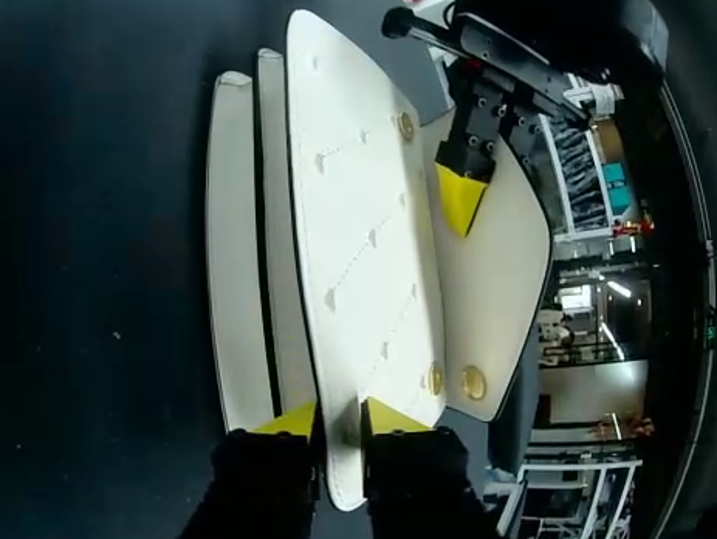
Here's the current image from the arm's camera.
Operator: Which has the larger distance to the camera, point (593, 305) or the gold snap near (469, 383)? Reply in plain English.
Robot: It's point (593, 305).
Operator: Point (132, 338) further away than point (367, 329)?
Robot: no
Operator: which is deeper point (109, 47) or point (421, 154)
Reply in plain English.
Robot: Point (421, 154) lies farther out.
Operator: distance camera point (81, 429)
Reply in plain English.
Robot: Approximately 7.2 cm.
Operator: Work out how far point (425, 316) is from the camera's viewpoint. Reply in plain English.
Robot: It's roughly 17.9 cm from the lens.
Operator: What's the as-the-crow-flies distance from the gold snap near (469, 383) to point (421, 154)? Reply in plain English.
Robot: roughly 14.4 cm
